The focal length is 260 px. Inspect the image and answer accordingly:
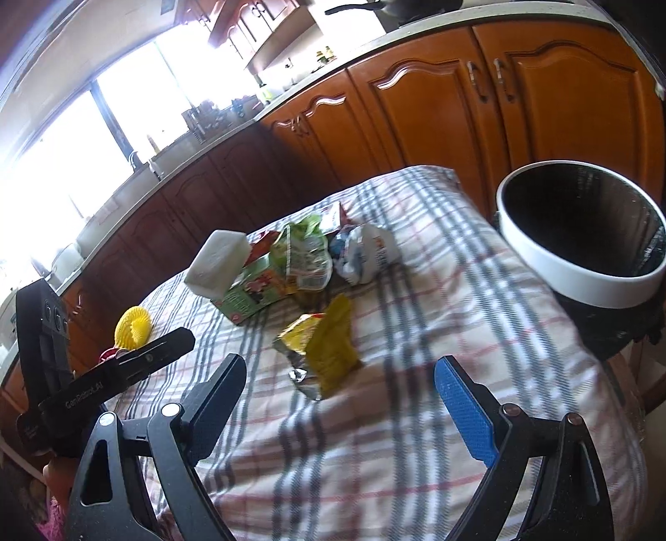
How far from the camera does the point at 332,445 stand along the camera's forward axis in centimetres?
14.5

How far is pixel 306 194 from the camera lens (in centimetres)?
153.5

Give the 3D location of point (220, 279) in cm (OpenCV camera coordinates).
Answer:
(-12.2, -0.6, 24.5)

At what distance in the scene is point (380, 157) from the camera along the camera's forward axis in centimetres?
87.4

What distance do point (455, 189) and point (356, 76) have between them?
2.127 ft

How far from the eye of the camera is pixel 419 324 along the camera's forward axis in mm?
186

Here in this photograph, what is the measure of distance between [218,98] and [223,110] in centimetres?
14.5

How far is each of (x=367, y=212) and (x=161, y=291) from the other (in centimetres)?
53.8

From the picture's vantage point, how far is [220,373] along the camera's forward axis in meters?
0.09

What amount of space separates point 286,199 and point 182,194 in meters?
0.68

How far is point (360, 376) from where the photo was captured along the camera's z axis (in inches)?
6.34

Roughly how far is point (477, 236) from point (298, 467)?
22.9 cm

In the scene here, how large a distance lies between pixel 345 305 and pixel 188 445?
5.03 inches

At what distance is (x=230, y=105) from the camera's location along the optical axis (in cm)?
143.3

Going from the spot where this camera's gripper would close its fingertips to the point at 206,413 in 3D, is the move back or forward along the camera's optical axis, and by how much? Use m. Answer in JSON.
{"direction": "back", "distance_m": 0.055}

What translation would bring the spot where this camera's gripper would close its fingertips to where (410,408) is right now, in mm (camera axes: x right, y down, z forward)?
(43, 39, 11)

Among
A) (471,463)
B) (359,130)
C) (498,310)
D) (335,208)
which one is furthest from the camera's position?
(359,130)

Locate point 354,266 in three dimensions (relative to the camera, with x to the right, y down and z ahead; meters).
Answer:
(0.014, -0.017, 0.225)

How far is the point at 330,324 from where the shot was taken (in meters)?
0.16

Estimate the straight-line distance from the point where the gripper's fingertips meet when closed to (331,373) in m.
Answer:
0.04

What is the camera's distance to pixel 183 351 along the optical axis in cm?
15.0

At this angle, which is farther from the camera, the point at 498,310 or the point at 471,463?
the point at 498,310

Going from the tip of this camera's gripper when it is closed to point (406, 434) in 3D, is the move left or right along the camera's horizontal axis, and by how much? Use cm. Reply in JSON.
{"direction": "right", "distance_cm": 3.9}

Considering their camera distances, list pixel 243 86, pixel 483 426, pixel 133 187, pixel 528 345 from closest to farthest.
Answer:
pixel 483 426
pixel 528 345
pixel 133 187
pixel 243 86

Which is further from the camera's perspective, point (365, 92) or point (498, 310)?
point (365, 92)

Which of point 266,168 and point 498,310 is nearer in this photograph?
point 498,310

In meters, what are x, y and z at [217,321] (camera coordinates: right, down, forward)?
(-0.163, 0.048, 0.318)
